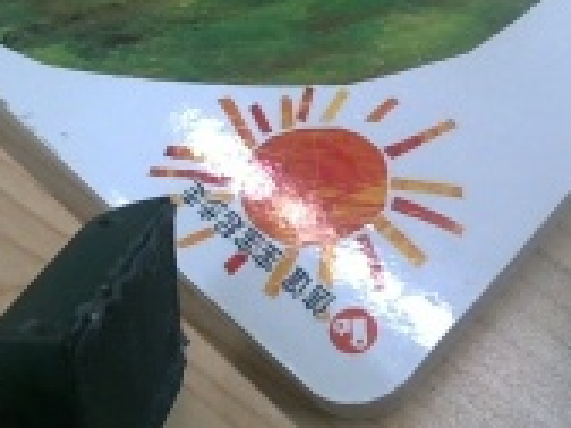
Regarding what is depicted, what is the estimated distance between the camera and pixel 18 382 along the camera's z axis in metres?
0.066

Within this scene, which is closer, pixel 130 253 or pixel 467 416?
pixel 130 253

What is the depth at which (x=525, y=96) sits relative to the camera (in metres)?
0.120

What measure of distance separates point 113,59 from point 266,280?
2.21 inches

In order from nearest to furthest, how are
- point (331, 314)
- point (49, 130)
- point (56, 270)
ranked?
point (56, 270), point (331, 314), point (49, 130)

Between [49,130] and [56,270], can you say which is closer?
[56,270]

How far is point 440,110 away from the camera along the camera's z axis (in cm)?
12.1

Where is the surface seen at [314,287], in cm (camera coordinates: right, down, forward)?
(0.4, 1.1, 10.9)

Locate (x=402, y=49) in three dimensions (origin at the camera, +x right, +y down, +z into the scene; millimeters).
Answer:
(21, -29, 128)

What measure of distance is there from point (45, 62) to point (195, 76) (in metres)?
0.030

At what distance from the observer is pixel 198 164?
0.124m

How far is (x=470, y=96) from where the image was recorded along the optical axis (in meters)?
0.121

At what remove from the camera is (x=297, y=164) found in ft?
0.394

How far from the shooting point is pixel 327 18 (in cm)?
13.5

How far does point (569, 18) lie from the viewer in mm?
126
